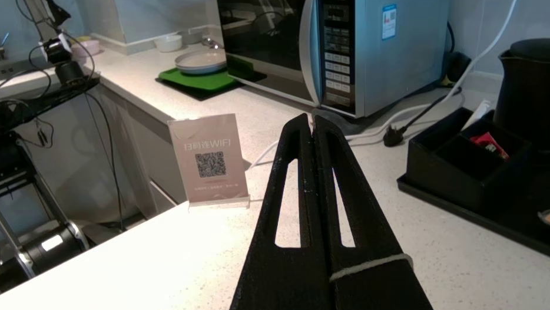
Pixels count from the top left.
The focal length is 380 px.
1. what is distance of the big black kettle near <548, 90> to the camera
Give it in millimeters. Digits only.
571
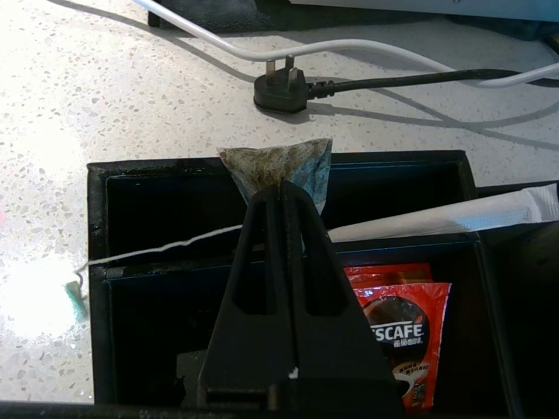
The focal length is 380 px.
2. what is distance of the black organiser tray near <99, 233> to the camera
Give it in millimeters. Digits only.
134
